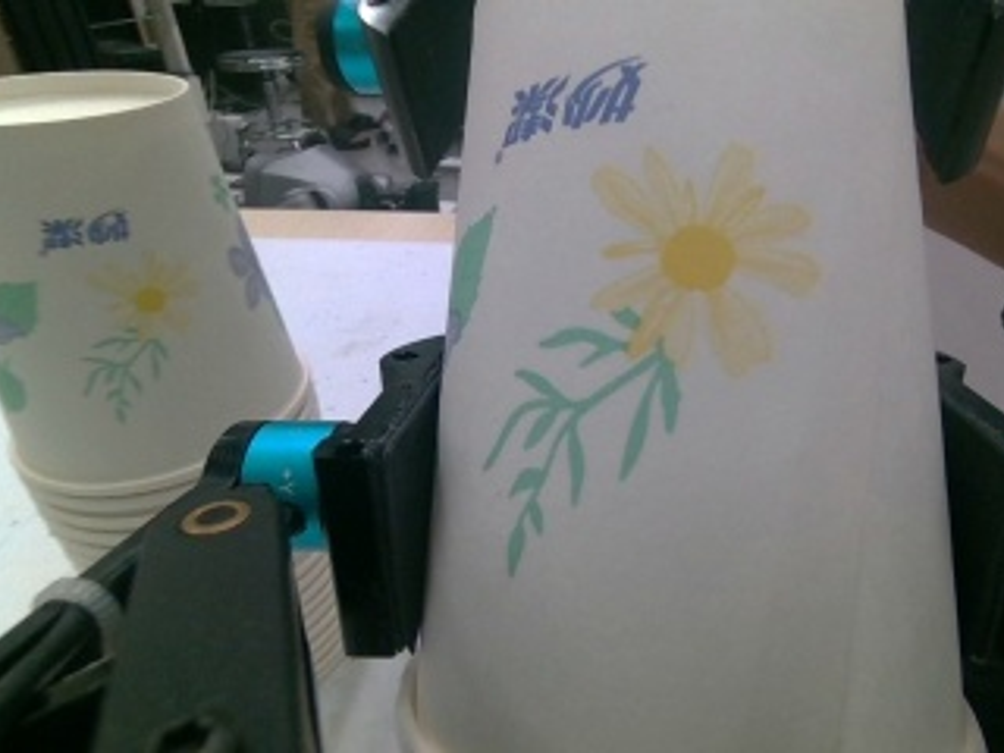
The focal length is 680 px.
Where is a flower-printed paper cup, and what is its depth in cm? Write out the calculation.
Position in the image: (130, 334)
Edges: (30, 77), (184, 472)
Apparent size = sqrt((184 - 30)^2 + (472 - 77)^2) = 424 px
Physical size: about 9.8 cm
Depth = focal length * physical size / apparent size = 680 * 9.8 / 424 = 15.7 cm
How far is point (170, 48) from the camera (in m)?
2.51
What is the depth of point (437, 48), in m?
0.13
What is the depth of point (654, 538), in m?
0.07
